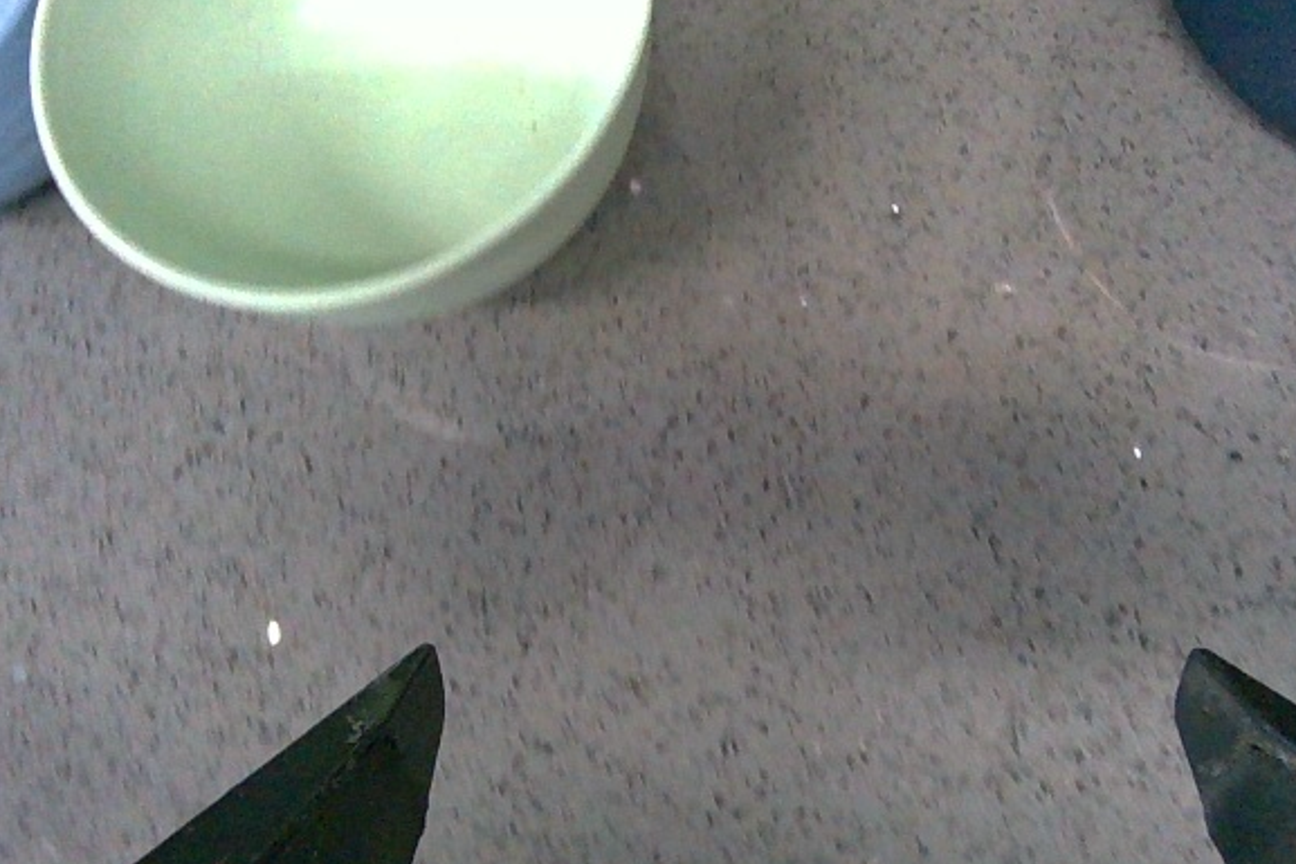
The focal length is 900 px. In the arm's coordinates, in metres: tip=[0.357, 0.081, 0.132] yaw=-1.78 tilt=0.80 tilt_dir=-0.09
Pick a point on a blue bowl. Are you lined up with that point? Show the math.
Blue bowl: pixel (12, 178)
Going straight down, the gripper lands at: (805, 693)
Gap right in the picture ≈ -0.199 m
Gap up in the picture ≈ 0.124 m
Picture right, in the arm's axes = (cos(yaw), sin(yaw)) = (cos(-1.78), sin(-1.78)) = (-0.208, -0.978)
Picture up, in the arm's axes = (-sin(yaw), cos(yaw)) = (0.978, -0.208)
Move = gap right * picture right + gap up * picture up = -0.199 * (-0.208, -0.978) + 0.124 * (0.978, -0.208) = (0.163, 0.169) m
New position = tip + move = (0.357, 0.081) + (0.163, 0.169) = (0.520, 0.250) m
Distance to move = sqrt(0.163^2 + 0.169^2) = 0.235 m
Lined up (within 0.02 m)? 0.235 >= 0.02, so no
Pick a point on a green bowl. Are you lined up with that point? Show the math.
Green bowl: pixel (342, 120)
Going straight down, the gripper lands at: (805, 693)
Gap right in the picture ≈ -0.123 m
Gap up in the picture ≈ 0.150 m
Picture right, in the arm's axes = (cos(yaw), sin(yaw)) = (cos(-1.78), sin(-1.78)) = (-0.208, -0.978)
Picture up, in the arm's axes = (-sin(yaw), cos(yaw)) = (0.978, -0.208)
Move = gap right * picture right + gap up * picture up = -0.123 * (-0.208, -0.978) + 0.150 * (0.978, -0.208) = (0.172, 0.089) m
New position = tip + move = (0.357, 0.081) + (0.172, 0.089) = (0.529, 0.170) m
Distance to move = sqrt(0.172^2 + 0.089^2) = 0.194 m
Lined up (within 0.02 m)? 0.194 >= 0.02, so no
